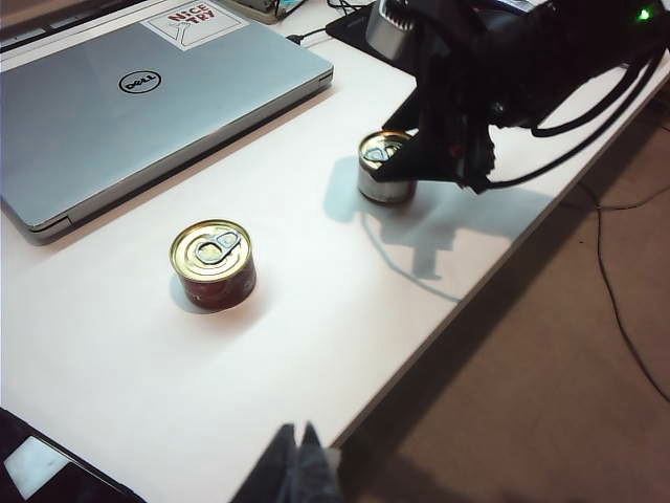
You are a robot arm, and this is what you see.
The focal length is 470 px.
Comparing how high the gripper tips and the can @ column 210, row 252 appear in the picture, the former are lower.
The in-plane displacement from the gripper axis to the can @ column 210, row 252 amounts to 83 millimetres left and 76 millimetres down.
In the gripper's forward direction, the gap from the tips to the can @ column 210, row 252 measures 215 millimetres.
